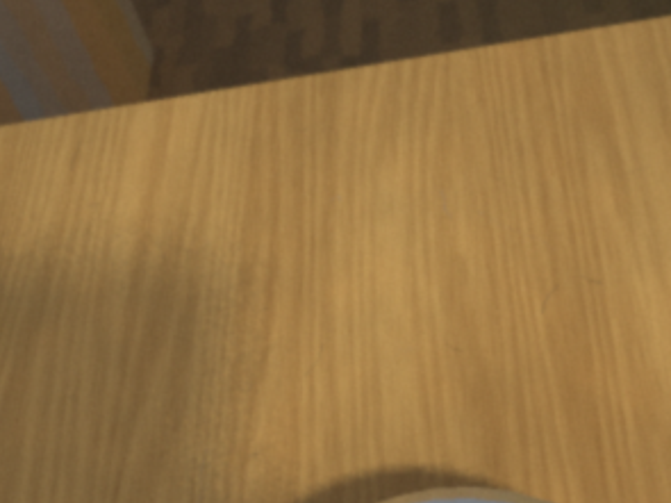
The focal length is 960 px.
Q1. If you measured from the camera, would point (x=48, y=235) or point (x=153, y=53) be closer?
A1. Pretty sure it's point (x=48, y=235).

Q2. what depth is point (x=217, y=139) at
A2. Approximately 29.8 cm.

Q3. Need depth of point (x=351, y=394) from the camera.
A3. 23.3 cm.

Q4. Compute the depth of point (x=378, y=258) in camera coordinates.
A4. 25.7 cm or so.

